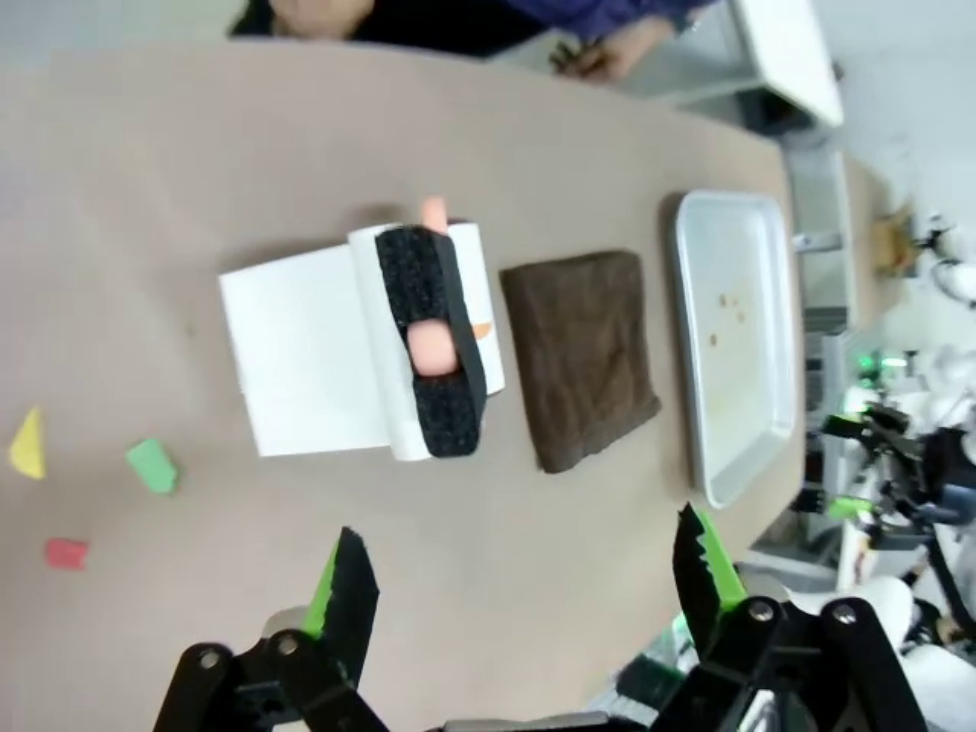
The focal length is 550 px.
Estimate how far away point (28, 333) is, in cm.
19.9
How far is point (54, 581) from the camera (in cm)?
20.8
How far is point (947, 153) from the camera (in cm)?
233.0
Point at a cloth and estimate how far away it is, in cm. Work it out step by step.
Location: (574, 308)
Opposite edges: (568, 260), (603, 448)
Size in pixels = sqrt((603 - 568)^2 + (448 - 260)^2) = 191 px
Physical size: about 16.2 cm
Distance = focal length * physical size / size in pixels = 550 * 16.2 / 191 = 46.6 cm
